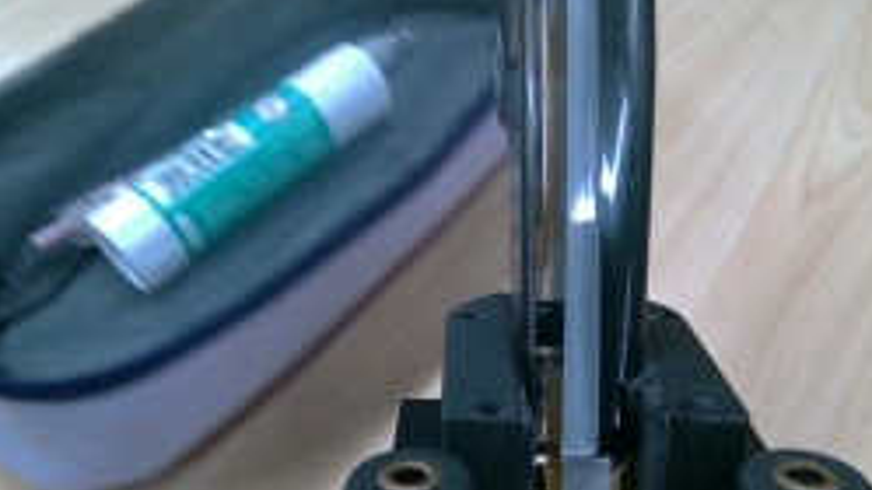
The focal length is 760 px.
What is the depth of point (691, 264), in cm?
20.5
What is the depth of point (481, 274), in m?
0.212
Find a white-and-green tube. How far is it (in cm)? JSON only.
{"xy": [239, 155], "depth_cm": 21.3}
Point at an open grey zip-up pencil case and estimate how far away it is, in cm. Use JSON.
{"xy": [145, 404], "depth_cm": 15.1}
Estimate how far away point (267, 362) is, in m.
0.172
